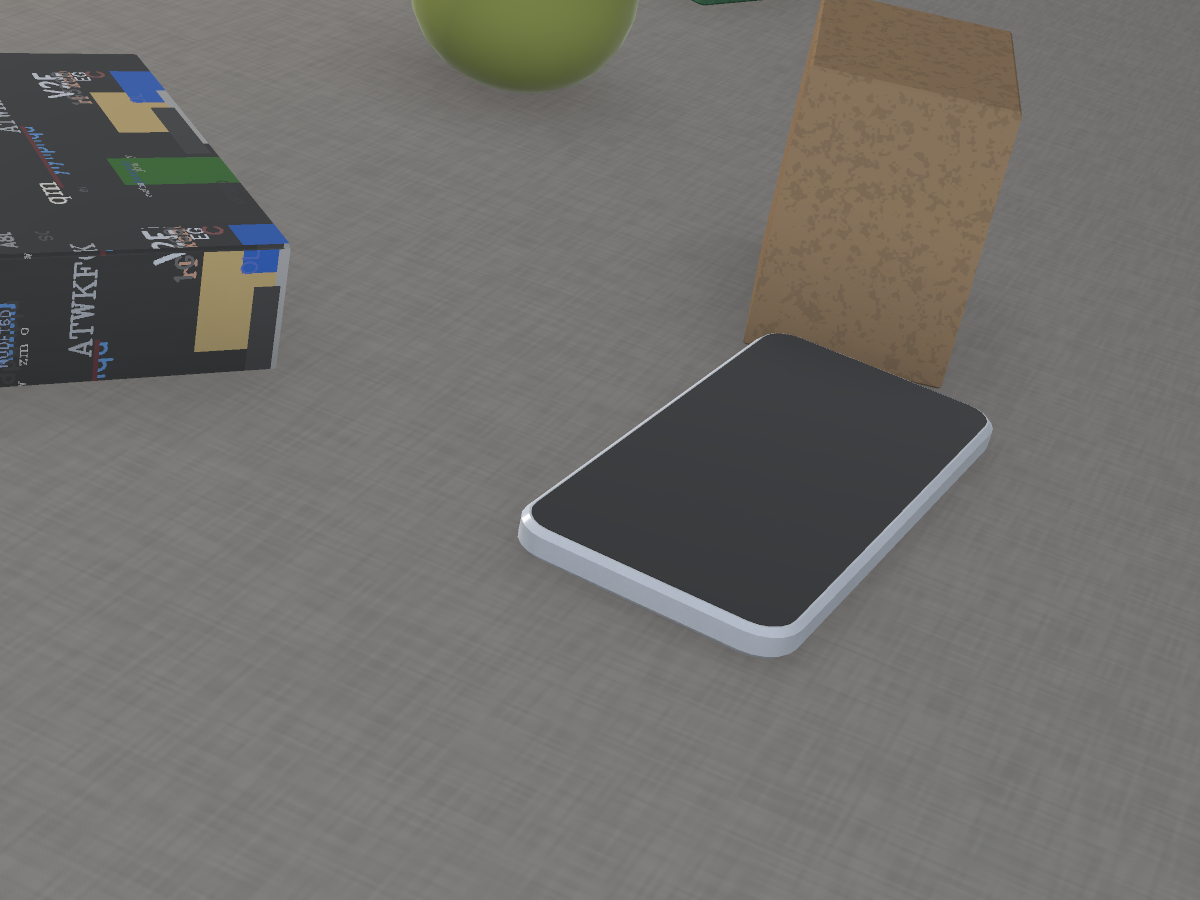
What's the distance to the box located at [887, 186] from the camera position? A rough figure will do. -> Estimated at 56 cm.
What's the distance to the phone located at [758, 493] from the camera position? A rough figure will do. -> Estimated at 49 cm.
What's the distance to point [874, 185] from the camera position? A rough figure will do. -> Estimated at 56 cm.
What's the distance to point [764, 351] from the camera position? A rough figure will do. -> Estimated at 56 cm.
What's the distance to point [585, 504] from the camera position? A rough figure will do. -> Estimated at 47 cm.
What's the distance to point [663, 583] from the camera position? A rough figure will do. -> Estimated at 45 cm.
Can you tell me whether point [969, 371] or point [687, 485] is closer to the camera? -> Point [687, 485] is nearer the lens.
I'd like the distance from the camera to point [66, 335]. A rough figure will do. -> Close to 49 cm.
